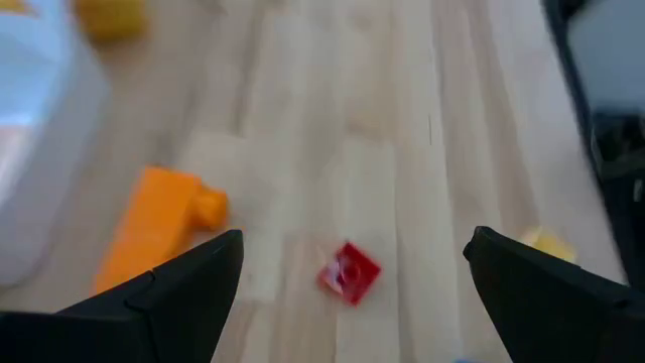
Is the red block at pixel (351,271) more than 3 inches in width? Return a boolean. false
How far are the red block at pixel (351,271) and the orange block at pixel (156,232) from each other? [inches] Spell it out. five inches
